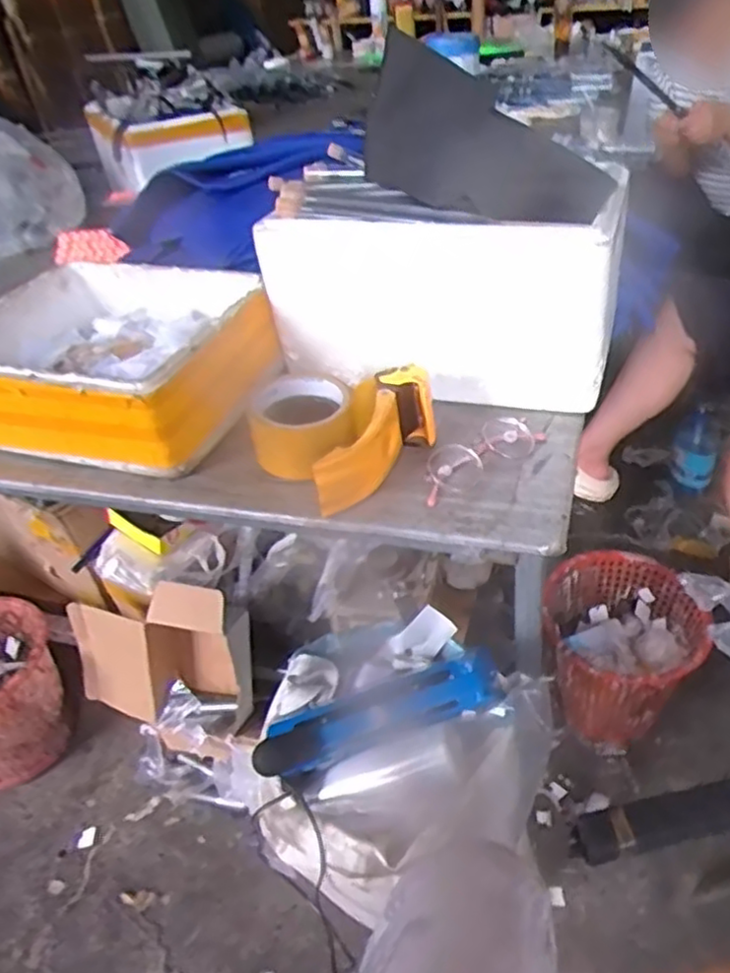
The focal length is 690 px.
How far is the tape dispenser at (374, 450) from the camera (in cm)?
61.6
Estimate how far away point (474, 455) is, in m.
0.612
